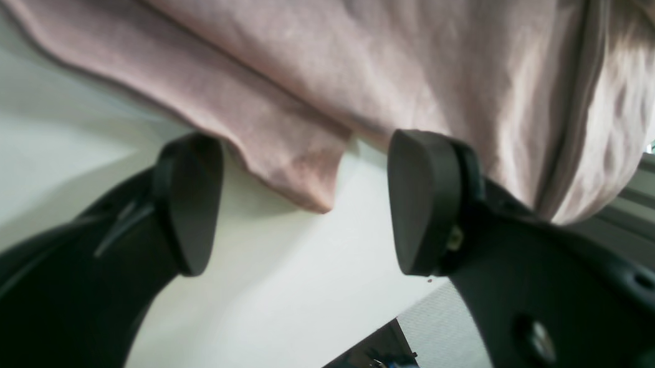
**Please tell me the depth of pixel (250, 179) as seen from the camera.**
12.1 cm

**Find the distance between pixel (210, 124) and the camera.**
10.6 cm

**Please report the distance between the lens and pixel (627, 63).**
15.8 cm

**From where this photo was taken, how far away is pixel (343, 40)?**
11.5 cm

